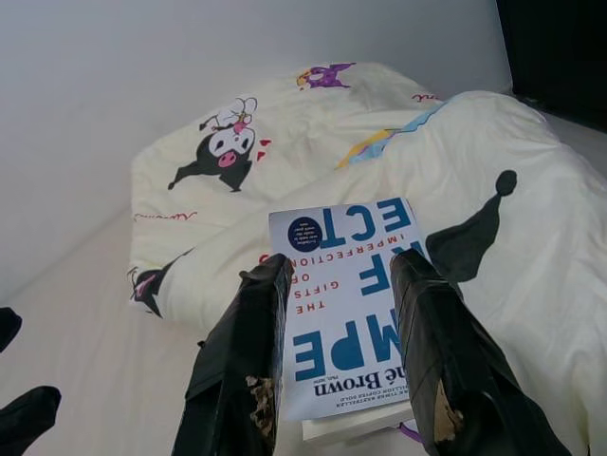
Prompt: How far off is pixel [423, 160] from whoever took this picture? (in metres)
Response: around 0.362 metres

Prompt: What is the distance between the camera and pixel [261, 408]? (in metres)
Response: around 0.066 metres

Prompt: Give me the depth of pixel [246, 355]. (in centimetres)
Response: around 6.6 centimetres

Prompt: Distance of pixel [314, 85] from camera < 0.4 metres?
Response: no

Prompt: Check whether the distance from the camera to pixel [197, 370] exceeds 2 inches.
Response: yes

